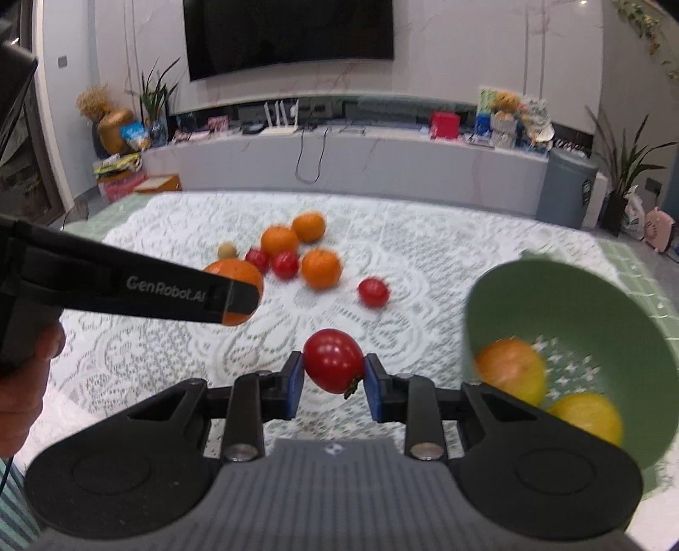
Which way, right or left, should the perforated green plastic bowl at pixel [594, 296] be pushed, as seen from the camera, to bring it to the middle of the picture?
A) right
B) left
B

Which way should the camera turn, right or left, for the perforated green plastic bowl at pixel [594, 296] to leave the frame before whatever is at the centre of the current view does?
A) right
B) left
B

